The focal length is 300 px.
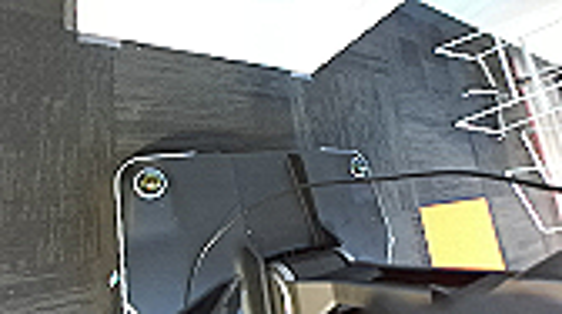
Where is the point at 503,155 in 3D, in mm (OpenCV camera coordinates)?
(1464, -66, 1934)

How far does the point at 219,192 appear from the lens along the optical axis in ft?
2.019

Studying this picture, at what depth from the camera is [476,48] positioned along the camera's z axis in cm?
216.9

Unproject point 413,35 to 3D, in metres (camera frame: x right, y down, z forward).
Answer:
(0.786, -0.754, 1.729)

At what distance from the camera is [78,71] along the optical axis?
779mm

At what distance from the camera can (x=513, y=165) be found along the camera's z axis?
6.472 feet

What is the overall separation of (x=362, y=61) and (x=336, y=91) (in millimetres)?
281

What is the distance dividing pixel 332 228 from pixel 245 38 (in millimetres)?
642

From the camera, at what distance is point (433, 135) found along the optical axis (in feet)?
5.120

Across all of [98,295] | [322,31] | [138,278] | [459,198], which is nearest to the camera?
[138,278]

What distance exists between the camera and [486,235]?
1.565 metres

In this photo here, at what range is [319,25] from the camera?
93.2 cm

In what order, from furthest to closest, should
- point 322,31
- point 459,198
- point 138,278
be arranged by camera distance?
1. point 459,198
2. point 322,31
3. point 138,278

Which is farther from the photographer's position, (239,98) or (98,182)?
(239,98)

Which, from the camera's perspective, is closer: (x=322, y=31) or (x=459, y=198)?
(x=322, y=31)

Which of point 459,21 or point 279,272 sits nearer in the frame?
point 279,272

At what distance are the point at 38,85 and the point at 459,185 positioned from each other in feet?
5.808

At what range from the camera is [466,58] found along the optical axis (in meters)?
2.015

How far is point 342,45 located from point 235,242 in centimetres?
80.1

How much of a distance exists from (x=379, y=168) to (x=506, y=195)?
1.090 meters

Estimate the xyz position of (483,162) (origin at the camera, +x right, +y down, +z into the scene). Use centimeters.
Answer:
(121.9, -2.1, 176.9)

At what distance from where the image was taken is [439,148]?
5.106ft

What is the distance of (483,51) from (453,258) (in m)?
1.702
